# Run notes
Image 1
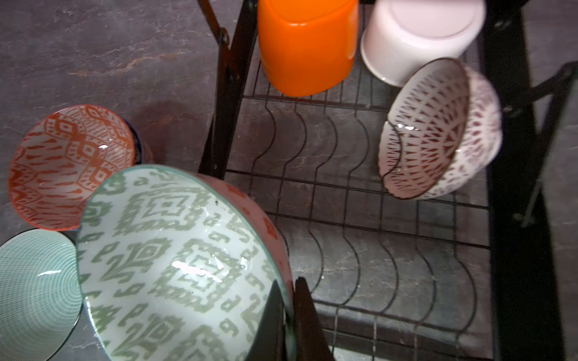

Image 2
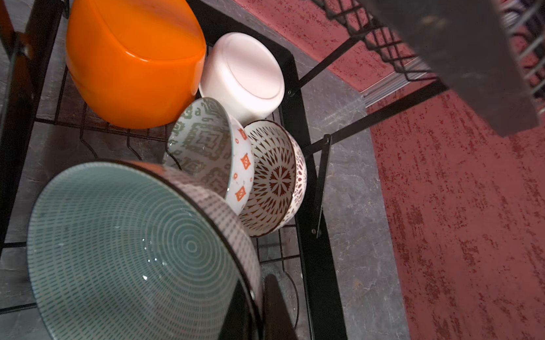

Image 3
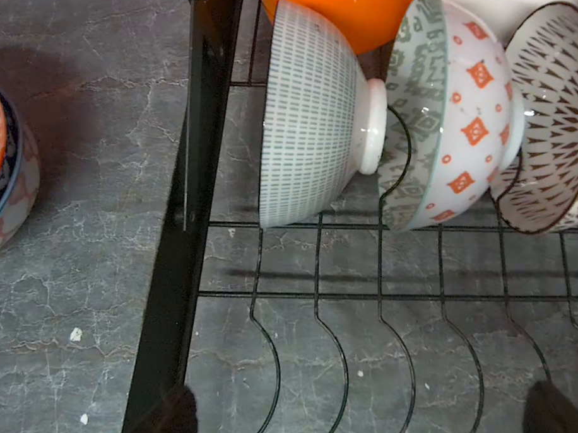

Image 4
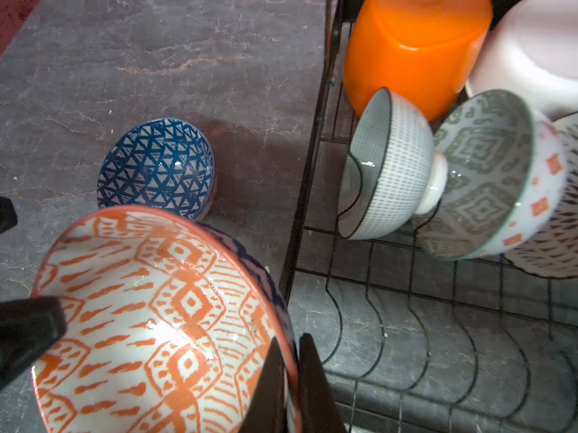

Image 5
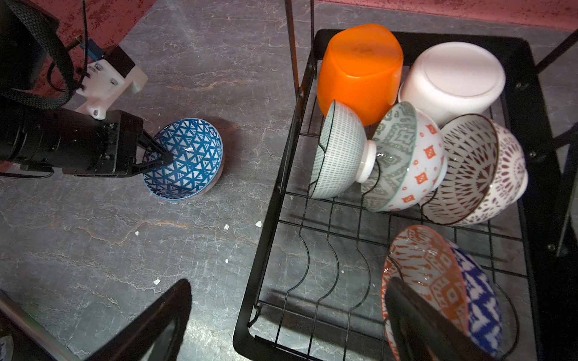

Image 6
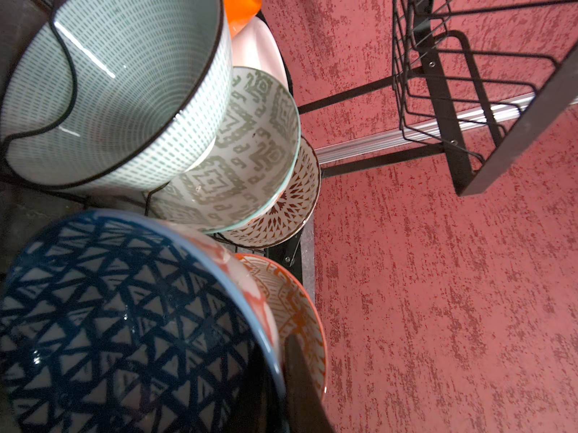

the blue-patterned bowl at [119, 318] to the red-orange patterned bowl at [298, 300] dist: 101 millimeters
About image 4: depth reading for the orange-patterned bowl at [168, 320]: 135 millimeters
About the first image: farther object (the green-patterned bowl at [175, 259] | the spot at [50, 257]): The spot at [50, 257]
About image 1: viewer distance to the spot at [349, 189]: 226 millimeters
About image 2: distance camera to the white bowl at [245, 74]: 248 millimeters
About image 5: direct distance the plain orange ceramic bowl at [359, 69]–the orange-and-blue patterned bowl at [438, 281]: 233 millimeters
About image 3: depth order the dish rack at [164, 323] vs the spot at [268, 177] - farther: The dish rack at [164, 323]
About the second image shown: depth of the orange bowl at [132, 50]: 149 millimeters
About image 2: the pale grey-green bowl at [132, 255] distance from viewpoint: 124 millimeters
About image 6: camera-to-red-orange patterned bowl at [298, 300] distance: 160 millimeters
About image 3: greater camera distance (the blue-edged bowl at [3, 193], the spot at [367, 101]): The blue-edged bowl at [3, 193]
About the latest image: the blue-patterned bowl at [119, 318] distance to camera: 119 millimeters
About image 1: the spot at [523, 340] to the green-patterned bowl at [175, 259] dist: 280 millimeters
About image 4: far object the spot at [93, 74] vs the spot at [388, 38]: The spot at [93, 74]
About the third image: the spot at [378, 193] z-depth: 275 millimeters
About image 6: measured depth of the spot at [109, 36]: 123 millimeters
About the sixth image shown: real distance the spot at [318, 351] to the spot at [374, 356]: 472 millimeters
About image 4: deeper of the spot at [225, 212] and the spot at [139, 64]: The spot at [139, 64]
